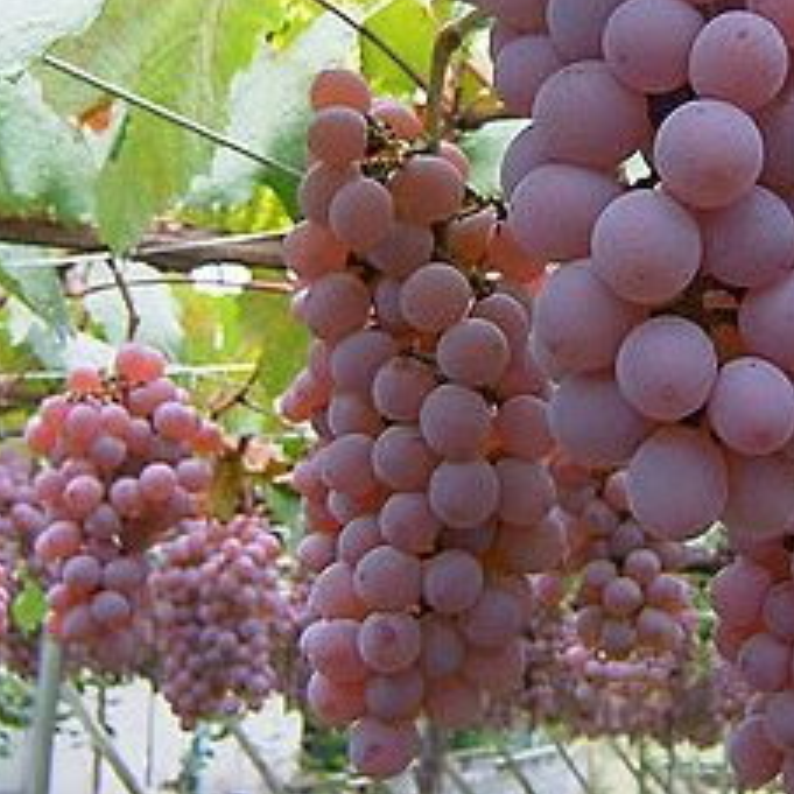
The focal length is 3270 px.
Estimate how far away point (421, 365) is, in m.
0.932
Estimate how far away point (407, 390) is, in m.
0.926
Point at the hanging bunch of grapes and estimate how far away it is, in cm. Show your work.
Location: (410, 435)
Edges: (390, 106), (417, 750)
Size in the image = √((417 - 390)² + (750 - 106)²) = 645 px
True size ≈ 18.2 cm
Depth = focal length × true size / size in the image = 3270 × 18.2 / 645 = 92.3 cm
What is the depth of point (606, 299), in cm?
69.9
